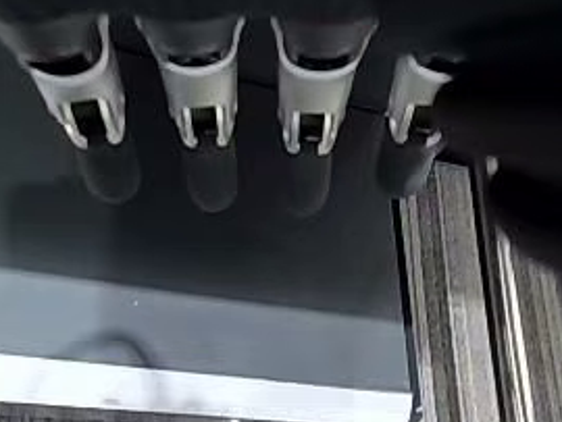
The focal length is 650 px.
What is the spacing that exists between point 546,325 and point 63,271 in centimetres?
62.0

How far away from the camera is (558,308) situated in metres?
0.853

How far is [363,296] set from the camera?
0.575 meters

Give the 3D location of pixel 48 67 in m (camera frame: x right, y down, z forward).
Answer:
(-0.047, -0.028, 0.141)

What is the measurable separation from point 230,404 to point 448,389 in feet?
1.151

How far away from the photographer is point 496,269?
627 millimetres

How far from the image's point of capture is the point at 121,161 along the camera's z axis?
0.589 ft

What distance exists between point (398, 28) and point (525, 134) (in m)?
0.020

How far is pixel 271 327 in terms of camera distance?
52.9 centimetres

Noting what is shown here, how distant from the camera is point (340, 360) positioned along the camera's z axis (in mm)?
532

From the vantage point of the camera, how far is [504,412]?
553mm

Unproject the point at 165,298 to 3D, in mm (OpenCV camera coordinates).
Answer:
(-93, 70, 513)

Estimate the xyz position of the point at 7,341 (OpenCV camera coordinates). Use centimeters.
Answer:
(-19.5, 9.4, 45.8)

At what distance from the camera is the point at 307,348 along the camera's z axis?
1.737 ft

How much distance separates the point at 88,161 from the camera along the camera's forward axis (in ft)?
0.579
